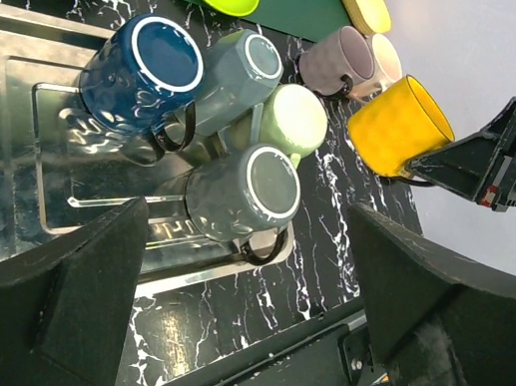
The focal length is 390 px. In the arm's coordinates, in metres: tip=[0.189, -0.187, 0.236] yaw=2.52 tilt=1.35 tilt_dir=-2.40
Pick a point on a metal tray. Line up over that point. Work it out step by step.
Metal tray: at (30, 169)
Going straight down, the gripper lands at: (58, 269)
Offset right in the picture ~ -0.037 m
Offset up in the picture ~ 0.076 m
Picture right, in the arm's axes = (cos(yaw), sin(yaw)) = (cos(2.52), sin(2.52)) = (-0.813, 0.582)
Picture up, in the arm's axes = (-sin(yaw), cos(yaw)) = (-0.582, -0.813)
Move = offset right * picture right + offset up * picture up = -0.037 * (-0.813, 0.582) + 0.076 * (-0.582, -0.813) = (-0.014, -0.083) m
Target = tip + move = (0.189, -0.187) + (-0.014, -0.083) = (0.175, -0.270) m
Distance to move = sqrt((-0.014)**2 + (-0.083)**2) = 0.084 m
Lined up to begin with (within 0.02 m)? 0.084 >= 0.02, so no
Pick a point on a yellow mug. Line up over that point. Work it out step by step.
Yellow mug: at (400, 126)
Going straight down, the gripper lands at: (58, 269)
Offset right in the picture ~ 0.245 m
Offset up in the picture ~ 0.148 m
Picture right, in the arm's axes = (cos(yaw), sin(yaw)) = (cos(2.52), sin(2.52)) = (-0.813, 0.582)
Picture up, in the arm's axes = (-sin(yaw), cos(yaw)) = (-0.582, -0.813)
Move = offset right * picture right + offset up * picture up = 0.245 * (-0.813, 0.582) + 0.148 * (-0.582, -0.813) = (-0.285, 0.022) m
Target = tip + move = (0.189, -0.187) + (-0.285, 0.022) = (-0.096, -0.165) m
Distance to move = sqrt((-0.285)**2 + 0.022**2) = 0.286 m
Lined up to begin with (within 0.02 m)? 0.286 >= 0.02, so no
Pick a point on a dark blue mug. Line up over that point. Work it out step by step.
Dark blue mug: at (144, 76)
Going straight down, the gripper lands at: (58, 269)
Offset right in the picture ~ 0.011 m
Offset up in the picture ~ 0.143 m
Picture right, in the arm's axes = (cos(yaw), sin(yaw)) = (cos(2.52), sin(2.52)) = (-0.813, 0.582)
Picture up, in the arm's axes = (-sin(yaw), cos(yaw)) = (-0.582, -0.813)
Move = offset right * picture right + offset up * picture up = 0.011 * (-0.813, 0.582) + 0.143 * (-0.582, -0.813) = (-0.092, -0.110) m
Target = tip + move = (0.189, -0.187) + (-0.092, -0.110) = (0.097, -0.297) m
Distance to move = sqrt((-0.092)**2 + (-0.110)**2) = 0.143 m
Lined up to begin with (within 0.02 m)? 0.143 >= 0.02, so no
